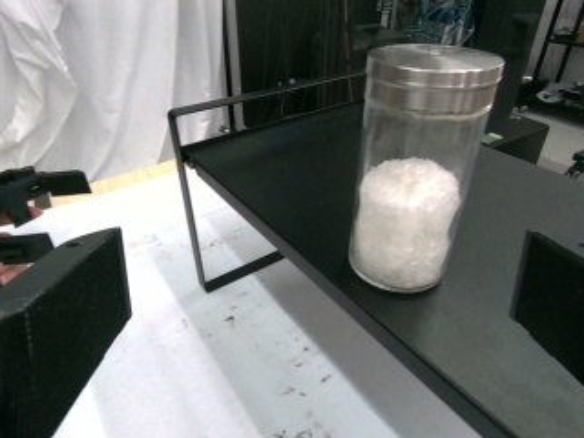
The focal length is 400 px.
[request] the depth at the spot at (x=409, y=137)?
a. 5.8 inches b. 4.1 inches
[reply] a.
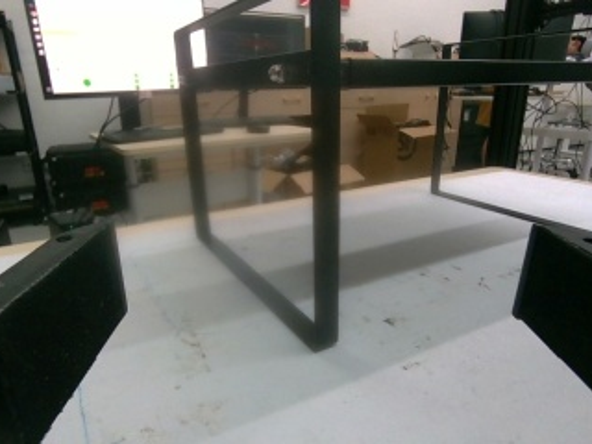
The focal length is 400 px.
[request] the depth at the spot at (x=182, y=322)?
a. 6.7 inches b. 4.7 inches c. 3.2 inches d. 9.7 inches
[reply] d.
